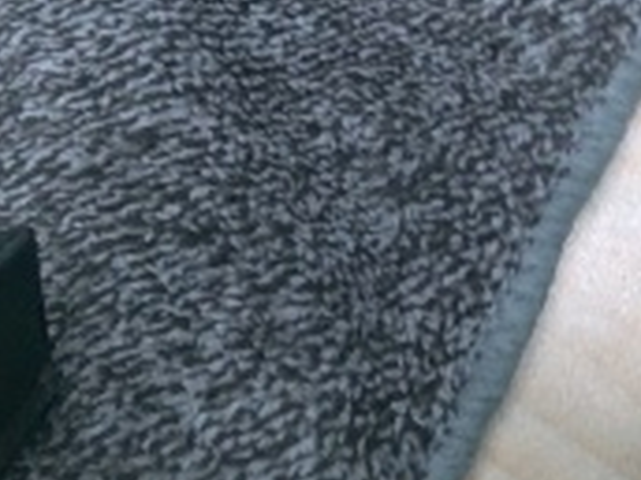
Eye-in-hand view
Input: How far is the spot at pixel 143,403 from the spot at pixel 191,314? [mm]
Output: About 10 mm.
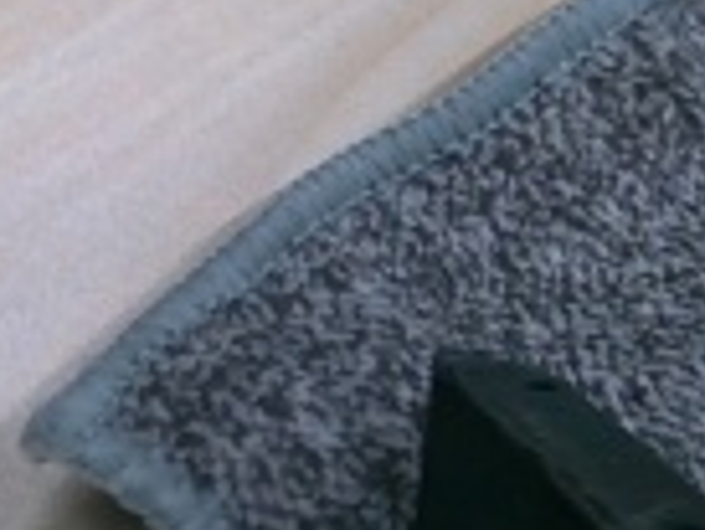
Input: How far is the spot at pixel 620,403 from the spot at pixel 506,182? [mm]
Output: About 27 mm.
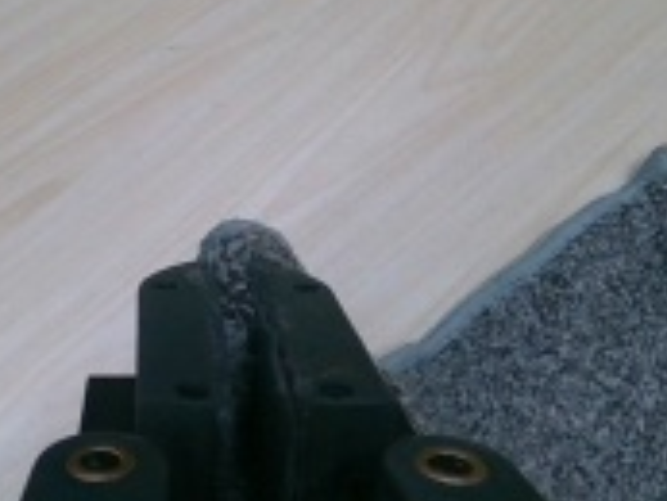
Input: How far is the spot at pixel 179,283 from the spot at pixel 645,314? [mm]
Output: About 170 mm.
